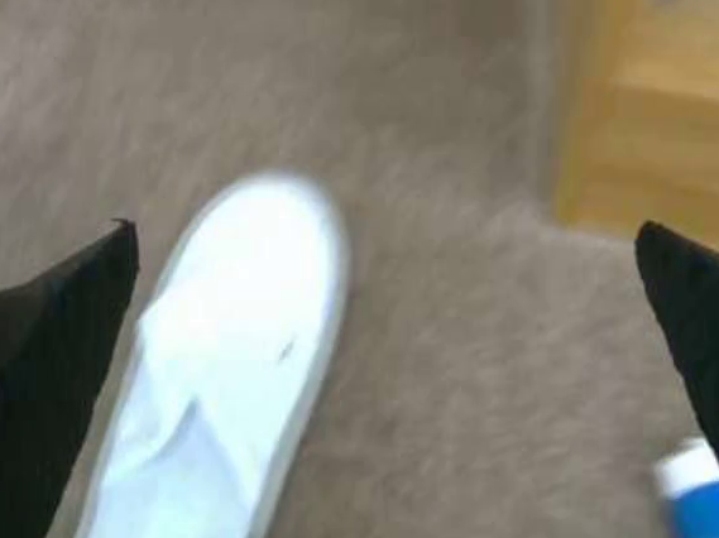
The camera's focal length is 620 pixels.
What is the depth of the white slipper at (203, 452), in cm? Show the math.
Actual span ≈ 9.3 cm
Edges: (111, 422), (283, 478)
Apparent span = √((283 − 111)² + (478 − 422)²) = 181 px
Depth = focal length × actual span / apparent span = 620 × 9.3 / 181 = 31.9 cm
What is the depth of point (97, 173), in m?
0.46
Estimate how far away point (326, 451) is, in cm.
33.2
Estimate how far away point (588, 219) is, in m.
0.39
